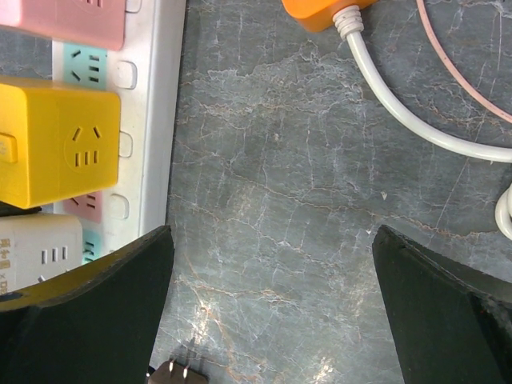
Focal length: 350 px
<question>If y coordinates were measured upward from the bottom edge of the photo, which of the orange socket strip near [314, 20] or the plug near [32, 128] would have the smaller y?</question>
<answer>The plug.</answer>
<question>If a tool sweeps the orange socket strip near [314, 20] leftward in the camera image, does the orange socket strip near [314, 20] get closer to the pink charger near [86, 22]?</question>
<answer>Yes.</answer>
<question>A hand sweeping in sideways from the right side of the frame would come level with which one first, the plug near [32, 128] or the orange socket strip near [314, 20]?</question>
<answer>The orange socket strip.</answer>
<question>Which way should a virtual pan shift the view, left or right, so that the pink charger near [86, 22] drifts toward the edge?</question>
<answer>Right.</answer>
